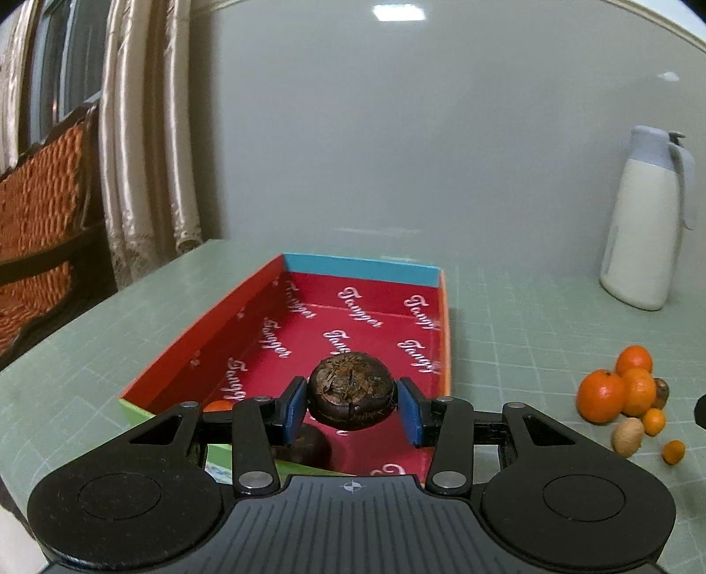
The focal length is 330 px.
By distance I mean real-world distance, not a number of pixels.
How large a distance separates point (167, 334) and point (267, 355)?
0.393ft

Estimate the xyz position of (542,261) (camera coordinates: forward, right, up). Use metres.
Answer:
(0.487, 0.320, 0.073)

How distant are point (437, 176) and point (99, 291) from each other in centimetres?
75.0

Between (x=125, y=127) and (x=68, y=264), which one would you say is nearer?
(x=125, y=127)

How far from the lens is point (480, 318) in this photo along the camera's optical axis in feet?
1.10

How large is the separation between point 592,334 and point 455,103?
0.39 m

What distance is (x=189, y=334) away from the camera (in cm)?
20.2

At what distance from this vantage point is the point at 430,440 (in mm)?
95

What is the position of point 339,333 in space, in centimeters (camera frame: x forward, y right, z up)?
(30.6, -1.1, -2.7)

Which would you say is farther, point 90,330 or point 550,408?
point 90,330

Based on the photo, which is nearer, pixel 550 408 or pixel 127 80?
pixel 550 408

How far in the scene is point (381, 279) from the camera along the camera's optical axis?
12.74 inches

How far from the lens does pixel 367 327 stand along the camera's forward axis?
315 millimetres

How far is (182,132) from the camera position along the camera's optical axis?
1.695 feet

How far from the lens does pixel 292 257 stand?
13.18 inches

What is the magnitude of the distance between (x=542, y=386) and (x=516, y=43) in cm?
50.4

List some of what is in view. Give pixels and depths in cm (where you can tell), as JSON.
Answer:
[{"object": "wicker chair", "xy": [40, 212]}, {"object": "red box", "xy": [265, 309], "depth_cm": 30.9}, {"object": "dark brown round fruit", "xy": [351, 393], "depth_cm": 12.7}]

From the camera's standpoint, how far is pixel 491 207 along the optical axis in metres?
0.48
